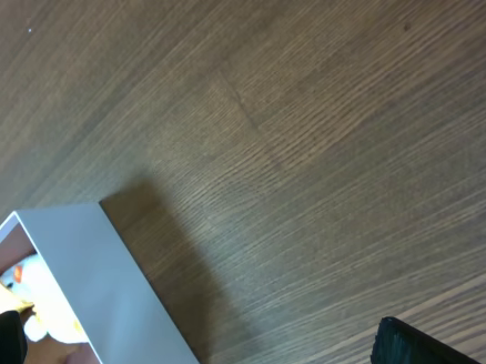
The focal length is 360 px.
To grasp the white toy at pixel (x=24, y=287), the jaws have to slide left.
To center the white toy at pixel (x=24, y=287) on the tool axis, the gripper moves 16 cm to the left and 13 cm down.
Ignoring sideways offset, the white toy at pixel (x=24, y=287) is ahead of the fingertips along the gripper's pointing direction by 18 cm.
